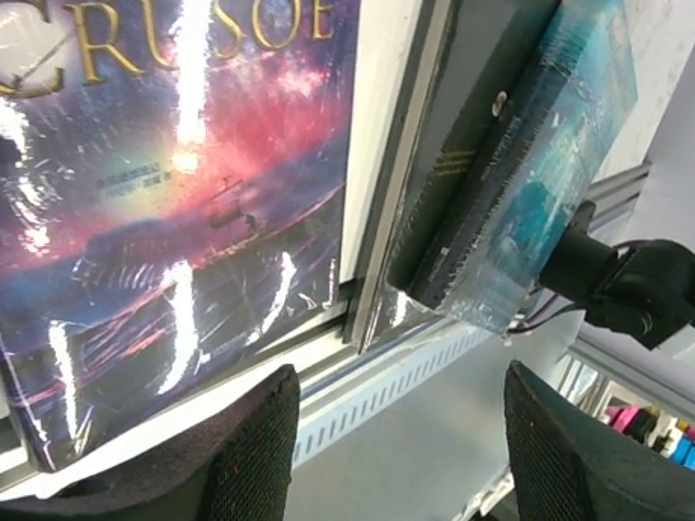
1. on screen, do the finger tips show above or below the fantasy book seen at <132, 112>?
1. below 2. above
1. below
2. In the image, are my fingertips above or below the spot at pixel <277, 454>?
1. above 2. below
1. above
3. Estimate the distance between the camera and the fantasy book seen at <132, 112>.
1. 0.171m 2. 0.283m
1. 0.171m
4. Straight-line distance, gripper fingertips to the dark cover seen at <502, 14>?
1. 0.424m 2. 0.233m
2. 0.233m
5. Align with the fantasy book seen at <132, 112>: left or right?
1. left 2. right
1. left
